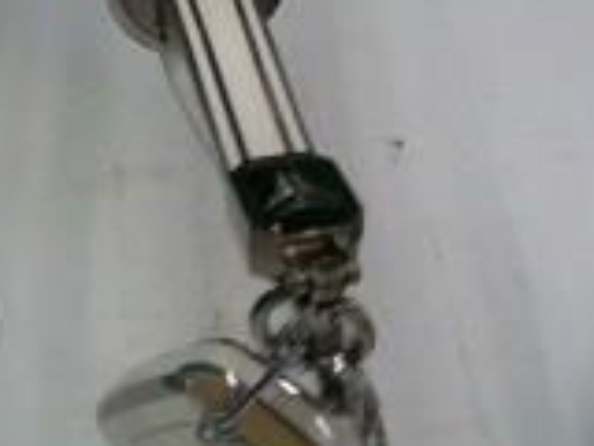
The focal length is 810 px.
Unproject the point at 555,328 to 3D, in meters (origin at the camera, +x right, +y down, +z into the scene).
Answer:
(0.097, 0.040, 0.317)

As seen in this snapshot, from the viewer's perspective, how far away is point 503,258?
33.0 centimetres

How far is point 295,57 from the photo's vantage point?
36.9 centimetres

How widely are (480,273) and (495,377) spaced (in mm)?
43

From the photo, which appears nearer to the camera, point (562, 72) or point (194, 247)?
point (194, 247)

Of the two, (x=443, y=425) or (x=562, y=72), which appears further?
(x=562, y=72)

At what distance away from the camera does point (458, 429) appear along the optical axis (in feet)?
0.943

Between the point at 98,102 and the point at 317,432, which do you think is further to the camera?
the point at 98,102

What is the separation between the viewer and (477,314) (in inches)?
12.35

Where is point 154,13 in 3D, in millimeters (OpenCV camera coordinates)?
(-27, -40, 149)

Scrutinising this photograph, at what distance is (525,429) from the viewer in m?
0.293

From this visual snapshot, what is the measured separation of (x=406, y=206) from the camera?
0.334 m

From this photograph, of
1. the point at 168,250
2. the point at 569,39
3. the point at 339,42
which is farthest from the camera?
the point at 569,39

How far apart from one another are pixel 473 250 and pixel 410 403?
0.072m

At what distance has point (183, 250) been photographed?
0.303 m

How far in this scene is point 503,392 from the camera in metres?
0.298

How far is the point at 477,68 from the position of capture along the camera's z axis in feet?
1.268

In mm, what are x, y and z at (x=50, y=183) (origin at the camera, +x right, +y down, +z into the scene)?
(-96, -15, 307)

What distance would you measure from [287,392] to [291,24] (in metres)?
0.291

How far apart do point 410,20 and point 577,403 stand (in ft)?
0.636

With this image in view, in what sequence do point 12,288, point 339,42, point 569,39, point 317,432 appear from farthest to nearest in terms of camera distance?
point 569,39, point 339,42, point 12,288, point 317,432

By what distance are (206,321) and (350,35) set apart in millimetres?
166

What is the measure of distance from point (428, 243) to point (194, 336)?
10.2 centimetres
